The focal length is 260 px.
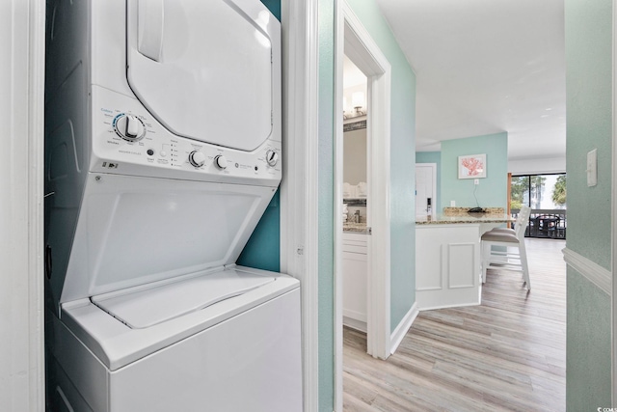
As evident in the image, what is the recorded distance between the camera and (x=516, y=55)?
2455mm

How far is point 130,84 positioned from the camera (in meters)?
0.54

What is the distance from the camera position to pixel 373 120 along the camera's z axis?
6.57 feet

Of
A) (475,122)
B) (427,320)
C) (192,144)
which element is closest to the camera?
(192,144)

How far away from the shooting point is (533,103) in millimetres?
3598

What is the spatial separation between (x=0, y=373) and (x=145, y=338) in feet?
0.66

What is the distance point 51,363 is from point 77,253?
0.33 metres

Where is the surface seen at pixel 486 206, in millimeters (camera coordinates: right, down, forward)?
(3525, 19, 5223)

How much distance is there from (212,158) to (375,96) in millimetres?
1648

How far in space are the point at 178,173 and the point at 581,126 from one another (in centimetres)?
135

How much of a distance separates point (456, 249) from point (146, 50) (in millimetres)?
3115

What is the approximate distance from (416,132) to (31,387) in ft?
18.7

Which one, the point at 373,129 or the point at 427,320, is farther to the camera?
the point at 427,320

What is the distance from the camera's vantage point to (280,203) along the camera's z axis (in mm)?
1013

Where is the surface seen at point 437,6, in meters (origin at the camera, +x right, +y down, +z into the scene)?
(0.90, -1.39, 1.84)

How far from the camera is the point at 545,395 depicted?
158 cm

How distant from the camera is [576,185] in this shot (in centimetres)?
99

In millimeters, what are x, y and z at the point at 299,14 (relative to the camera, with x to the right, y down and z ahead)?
(-34, -700, 966)

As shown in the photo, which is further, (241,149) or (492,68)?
(492,68)

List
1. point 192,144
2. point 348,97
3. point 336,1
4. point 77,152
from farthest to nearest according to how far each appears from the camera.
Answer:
point 348,97
point 336,1
point 192,144
point 77,152

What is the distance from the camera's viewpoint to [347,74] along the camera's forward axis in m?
2.75

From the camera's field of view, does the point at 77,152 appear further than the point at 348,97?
No

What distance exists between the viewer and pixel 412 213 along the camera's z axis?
262 cm
